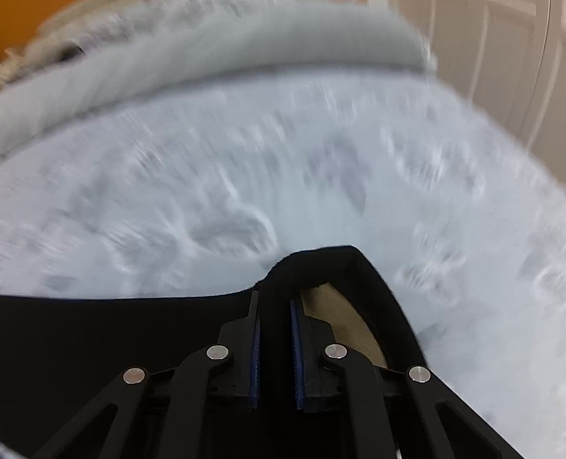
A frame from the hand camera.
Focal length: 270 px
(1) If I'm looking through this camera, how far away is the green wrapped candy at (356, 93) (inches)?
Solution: Not in the image
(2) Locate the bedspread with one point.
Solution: (363, 166)
